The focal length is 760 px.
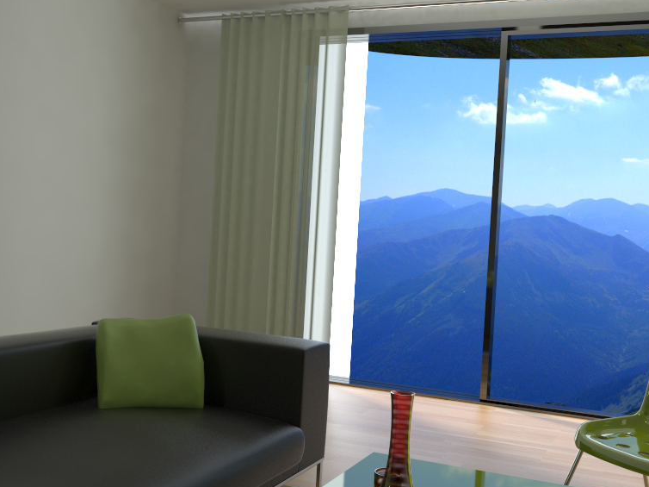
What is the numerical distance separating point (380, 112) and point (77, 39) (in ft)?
21.9

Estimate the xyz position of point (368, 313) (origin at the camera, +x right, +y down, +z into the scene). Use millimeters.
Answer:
(647, 1014, 11083)

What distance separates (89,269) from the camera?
199 inches

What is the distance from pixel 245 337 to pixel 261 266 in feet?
8.02

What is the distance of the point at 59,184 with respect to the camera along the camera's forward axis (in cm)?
477

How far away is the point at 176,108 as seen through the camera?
5791mm

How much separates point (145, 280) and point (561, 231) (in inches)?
271

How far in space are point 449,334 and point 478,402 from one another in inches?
246

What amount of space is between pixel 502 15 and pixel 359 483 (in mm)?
3606

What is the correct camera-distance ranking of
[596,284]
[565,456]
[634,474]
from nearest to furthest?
1. [634,474]
2. [565,456]
3. [596,284]

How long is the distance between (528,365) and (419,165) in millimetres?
3273

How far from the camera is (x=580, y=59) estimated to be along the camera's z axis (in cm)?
1057

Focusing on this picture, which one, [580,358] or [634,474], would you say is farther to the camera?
[580,358]

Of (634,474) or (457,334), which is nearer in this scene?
(634,474)

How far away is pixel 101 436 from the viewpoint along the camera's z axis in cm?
242

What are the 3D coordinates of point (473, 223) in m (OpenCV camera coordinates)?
(2.17, -0.29, 11.01)

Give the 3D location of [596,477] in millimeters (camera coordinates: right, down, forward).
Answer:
(1258, 1077, 3476)

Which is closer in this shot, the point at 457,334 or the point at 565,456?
the point at 565,456

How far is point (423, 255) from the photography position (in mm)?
11115

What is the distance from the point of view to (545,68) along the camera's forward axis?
35.2 feet

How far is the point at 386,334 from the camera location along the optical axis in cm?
1113

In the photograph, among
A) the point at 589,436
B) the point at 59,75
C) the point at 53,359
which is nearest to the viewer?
the point at 589,436

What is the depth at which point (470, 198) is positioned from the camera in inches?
434
